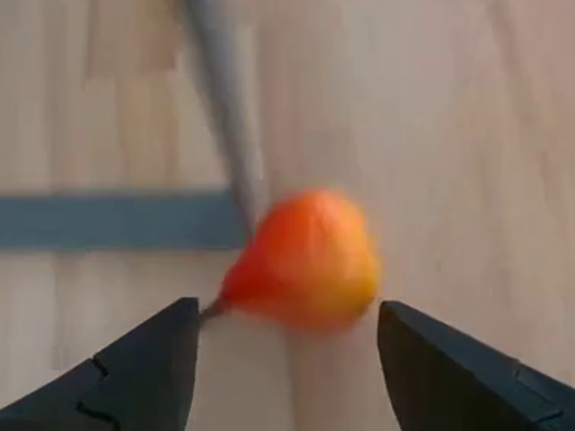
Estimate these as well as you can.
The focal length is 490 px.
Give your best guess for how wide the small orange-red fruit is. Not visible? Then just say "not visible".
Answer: Something like 1.3 in.
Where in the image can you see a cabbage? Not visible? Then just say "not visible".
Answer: not visible
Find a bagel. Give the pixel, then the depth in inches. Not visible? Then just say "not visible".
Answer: not visible
